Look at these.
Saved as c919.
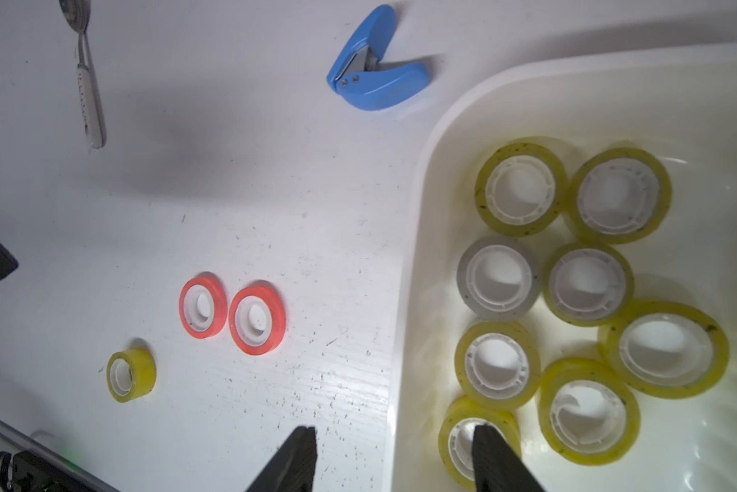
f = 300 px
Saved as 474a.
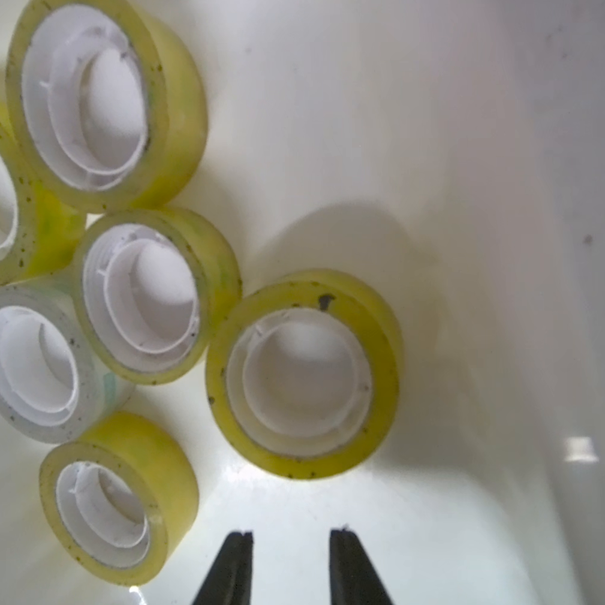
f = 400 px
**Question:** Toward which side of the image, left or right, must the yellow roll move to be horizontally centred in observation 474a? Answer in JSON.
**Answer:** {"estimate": "right"}

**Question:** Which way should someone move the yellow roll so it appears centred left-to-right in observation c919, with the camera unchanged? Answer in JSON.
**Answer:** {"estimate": "left"}

